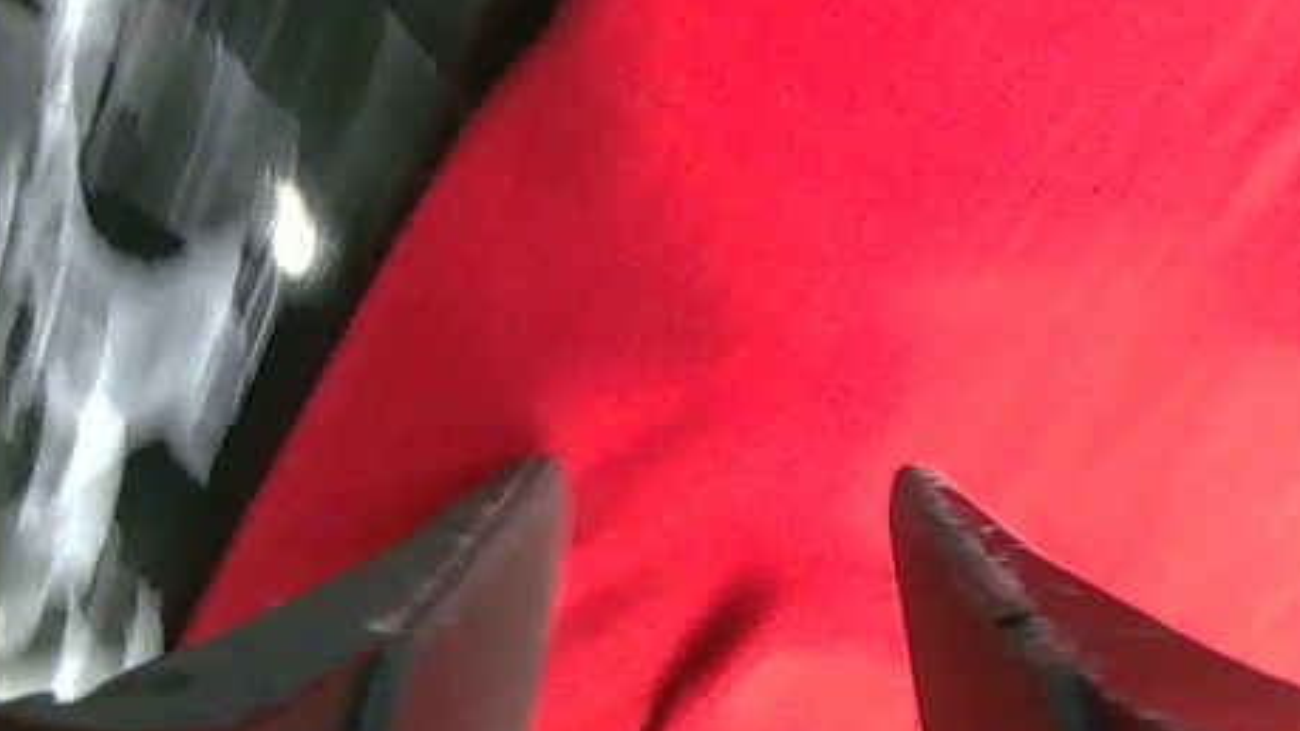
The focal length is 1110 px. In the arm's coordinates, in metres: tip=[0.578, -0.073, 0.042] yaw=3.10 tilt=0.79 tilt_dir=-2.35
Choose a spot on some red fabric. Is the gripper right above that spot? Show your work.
Red fabric: at (961, 120)
Going straight down, the gripper lands at: (661, 449)
Error right in the image: about 0.052 m
Error up in the image: about 0.045 m
Image right, in the arm's axes = (cos(yaw), sin(yaw)) = (cos(3.10), sin(3.10)) = (-0.999, 0.042)
Image up, in the arm's axes = (-sin(yaw), cos(yaw)) = (-0.042, -0.999)
Move = error right * image right + error up * image up = 0.052 * (-0.999, 0.042) + 0.045 * (-0.042, -0.999) = (-0.054, -0.043) m
New position = tip + move = (0.578, -0.073) + (-0.054, -0.043) = (0.524, -0.116) m
Length of the move = sqrt((-0.054)^2 + (-0.043)^2) = 0.069 m
Lined up (within 0.02 m)? 0.069 >= 0.02, so no
